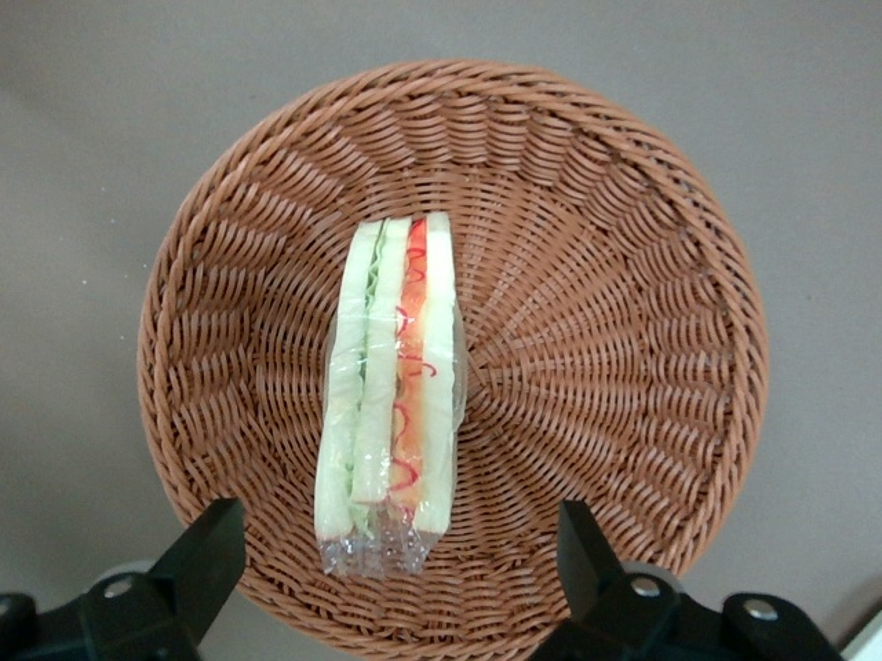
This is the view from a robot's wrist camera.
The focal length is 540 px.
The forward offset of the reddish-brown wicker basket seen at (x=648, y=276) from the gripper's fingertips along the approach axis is 12.1 cm.
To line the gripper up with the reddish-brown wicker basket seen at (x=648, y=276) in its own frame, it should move 11.7 cm right and 6.5 cm up.
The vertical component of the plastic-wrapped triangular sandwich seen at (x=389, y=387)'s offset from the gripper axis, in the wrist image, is 2.6 cm up.
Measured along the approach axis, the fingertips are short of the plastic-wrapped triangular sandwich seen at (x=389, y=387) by 4.5 cm.
